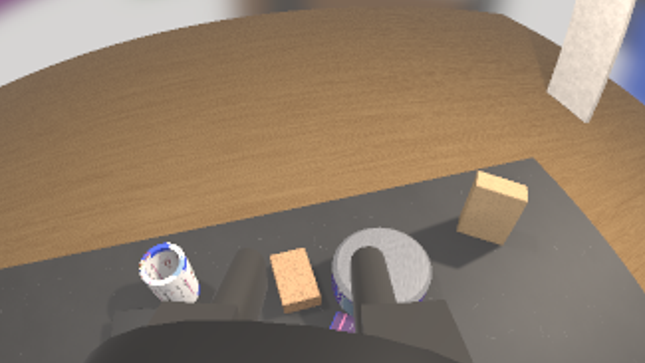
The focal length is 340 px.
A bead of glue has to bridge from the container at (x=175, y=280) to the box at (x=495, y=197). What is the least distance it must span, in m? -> ~0.264 m
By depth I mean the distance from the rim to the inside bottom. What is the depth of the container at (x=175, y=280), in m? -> ~0.044 m
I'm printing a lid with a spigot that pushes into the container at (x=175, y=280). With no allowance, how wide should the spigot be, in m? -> ~0.033 m
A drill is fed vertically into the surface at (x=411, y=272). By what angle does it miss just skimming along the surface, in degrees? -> ~90°
